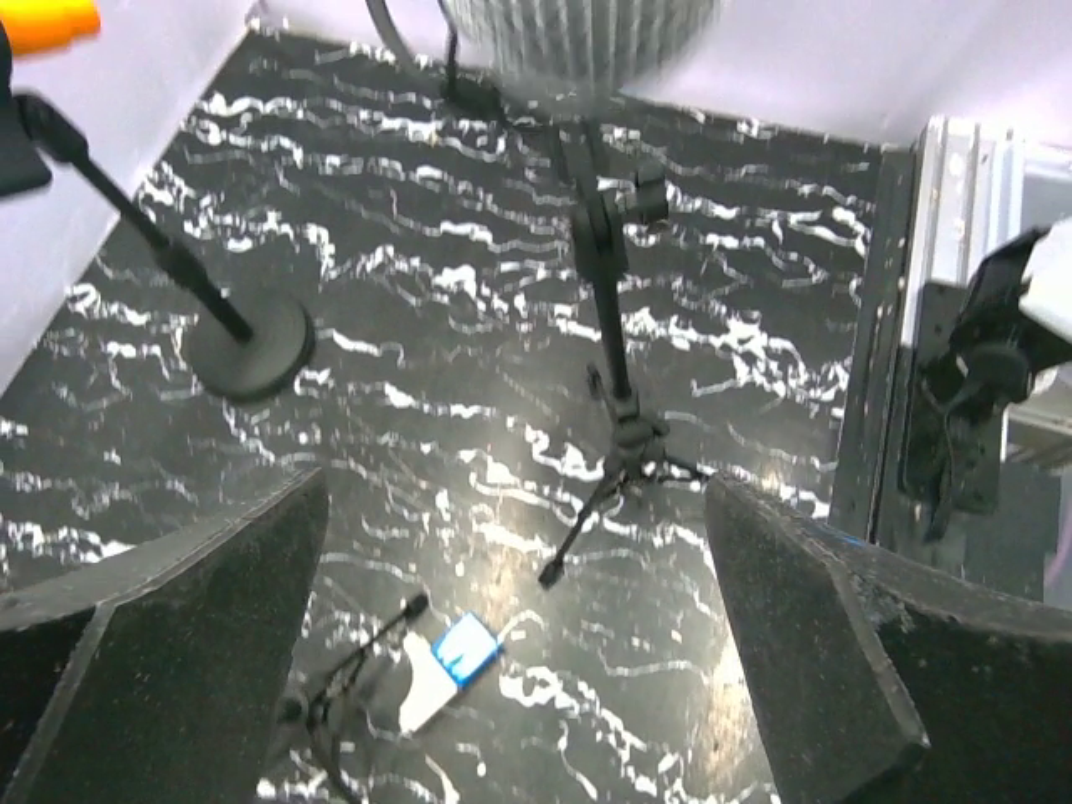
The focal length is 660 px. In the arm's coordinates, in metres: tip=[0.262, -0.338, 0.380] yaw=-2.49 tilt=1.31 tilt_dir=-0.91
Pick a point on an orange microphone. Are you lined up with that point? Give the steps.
Orange microphone: pixel (39, 25)
Where the gripper would land if lowered vertically: (541, 642)
Gap right in the image: about -0.238 m
Gap up in the image: about 0.255 m
Image right, in the arm's axes = (cos(yaw), sin(yaw)) = (cos(-2.49), sin(-2.49)) = (-0.795, -0.606)
Image up, in the arm's axes = (-sin(yaw), cos(yaw)) = (0.606, -0.795)
Move = gap right * image right + gap up * image up = -0.238 * (-0.795, -0.606) + 0.255 * (0.606, -0.795) = (0.344, -0.058) m
Goal = tip + move = (0.262, -0.338) + (0.344, -0.058) = (0.606, -0.396) m
Distance to move = sqrt(0.344^2 + (-0.058)^2) = 0.349 m
Lined up (within 0.02 m)? 0.349 >= 0.02, so no
